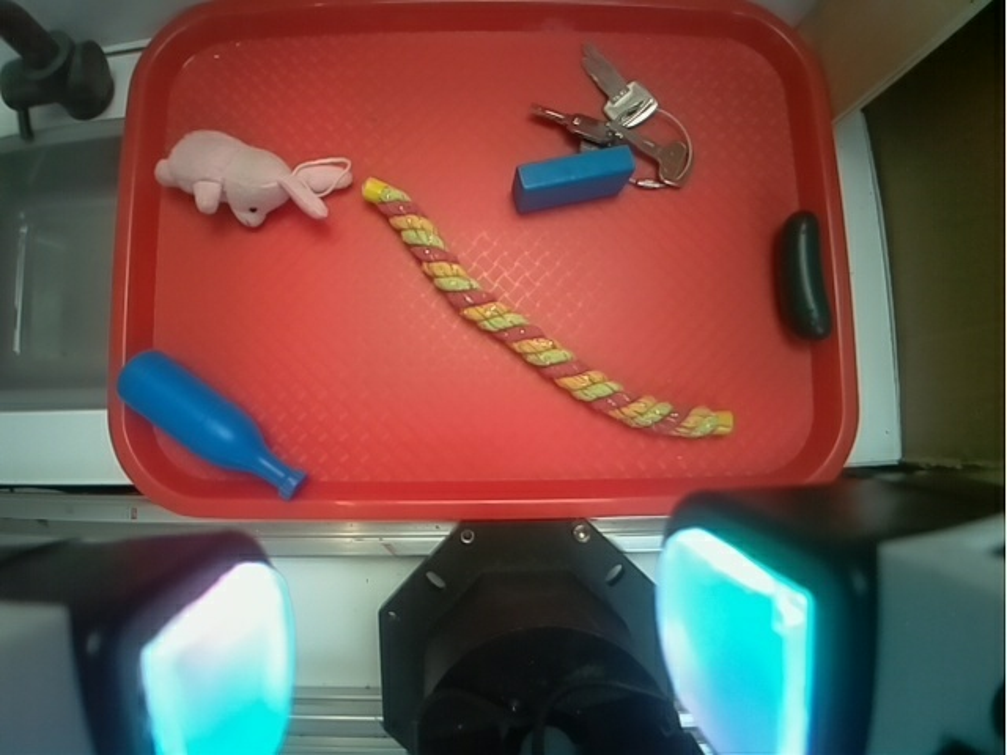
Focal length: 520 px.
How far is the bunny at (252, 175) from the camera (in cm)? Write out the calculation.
Physical size ≈ 4.1 cm
Endpoints: (242, 223), (258, 148)
Size in pixels = √((258 − 242)² + (223 − 148)²) = 77 px
Distance = focal length × physical size / size in pixels = 520 × 4.1 / 77 = 27.7 cm
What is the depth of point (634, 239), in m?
0.294
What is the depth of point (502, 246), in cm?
29.1
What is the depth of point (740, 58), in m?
0.304
